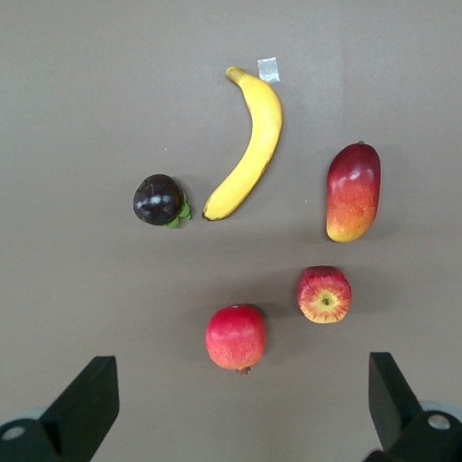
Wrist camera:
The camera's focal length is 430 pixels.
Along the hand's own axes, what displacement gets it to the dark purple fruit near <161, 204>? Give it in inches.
4.8in to the left, 1.2in up, 13.5in forward
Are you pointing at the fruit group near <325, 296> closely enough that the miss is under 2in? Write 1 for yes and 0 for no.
0
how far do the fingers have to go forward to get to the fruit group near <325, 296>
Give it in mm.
341mm
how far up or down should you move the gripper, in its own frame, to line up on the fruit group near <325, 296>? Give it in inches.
3.2in down
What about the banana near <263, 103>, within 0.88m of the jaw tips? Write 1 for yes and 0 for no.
1
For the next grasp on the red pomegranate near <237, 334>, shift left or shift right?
left
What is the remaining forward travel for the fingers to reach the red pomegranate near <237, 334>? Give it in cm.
34.0cm
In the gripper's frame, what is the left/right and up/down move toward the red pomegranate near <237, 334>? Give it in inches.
1.3in to the left, 5.0in down
